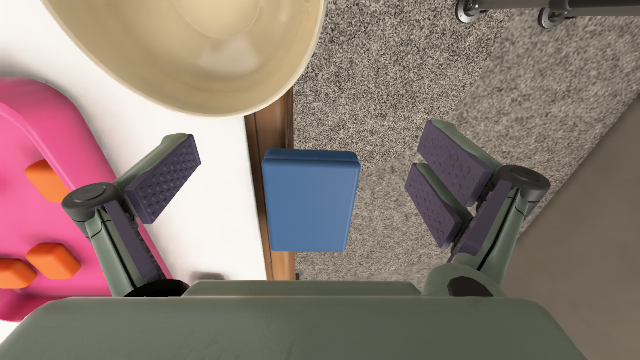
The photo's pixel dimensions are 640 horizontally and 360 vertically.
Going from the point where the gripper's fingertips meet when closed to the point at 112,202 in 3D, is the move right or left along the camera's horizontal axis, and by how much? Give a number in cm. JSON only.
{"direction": "left", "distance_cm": 6.2}

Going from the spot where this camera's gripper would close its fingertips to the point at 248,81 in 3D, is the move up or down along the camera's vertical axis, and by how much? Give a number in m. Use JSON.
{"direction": "up", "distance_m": 0.064}

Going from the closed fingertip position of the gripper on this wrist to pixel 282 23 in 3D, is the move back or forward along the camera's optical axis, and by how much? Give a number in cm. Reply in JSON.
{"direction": "forward", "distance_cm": 4.2}

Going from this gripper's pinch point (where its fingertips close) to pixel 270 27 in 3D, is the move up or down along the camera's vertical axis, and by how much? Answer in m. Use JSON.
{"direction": "up", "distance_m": 0.101}

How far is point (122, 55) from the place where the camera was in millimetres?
157

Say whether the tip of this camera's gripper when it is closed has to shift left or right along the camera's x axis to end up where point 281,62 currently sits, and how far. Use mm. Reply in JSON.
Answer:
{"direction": "left", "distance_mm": 23}

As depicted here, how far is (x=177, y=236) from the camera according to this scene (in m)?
0.329

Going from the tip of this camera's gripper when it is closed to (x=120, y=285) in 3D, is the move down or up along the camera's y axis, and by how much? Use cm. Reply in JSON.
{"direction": "down", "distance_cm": 4.2}

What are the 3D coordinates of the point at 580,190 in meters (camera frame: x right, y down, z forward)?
(1.311, 0.053, 1.161)

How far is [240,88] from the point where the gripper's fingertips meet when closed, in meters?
0.098

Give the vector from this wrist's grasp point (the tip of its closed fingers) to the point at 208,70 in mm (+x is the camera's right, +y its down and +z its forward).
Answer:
(-84, -74, 58)

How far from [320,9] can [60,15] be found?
149mm

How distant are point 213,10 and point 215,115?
3.22 inches

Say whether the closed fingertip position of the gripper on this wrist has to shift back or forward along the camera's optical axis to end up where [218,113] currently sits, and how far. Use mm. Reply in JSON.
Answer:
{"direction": "forward", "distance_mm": 38}

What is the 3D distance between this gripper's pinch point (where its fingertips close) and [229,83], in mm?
109

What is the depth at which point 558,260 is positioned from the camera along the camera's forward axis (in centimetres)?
125.3

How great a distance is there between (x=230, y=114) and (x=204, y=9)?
0.084 metres

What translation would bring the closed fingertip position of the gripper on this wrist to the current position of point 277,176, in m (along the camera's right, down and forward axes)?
(-0.036, 0.012, 0.102)

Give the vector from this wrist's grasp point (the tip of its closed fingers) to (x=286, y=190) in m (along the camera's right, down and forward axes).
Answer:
(-0.029, 0.026, 0.113)

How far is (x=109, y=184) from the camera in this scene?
8.2cm
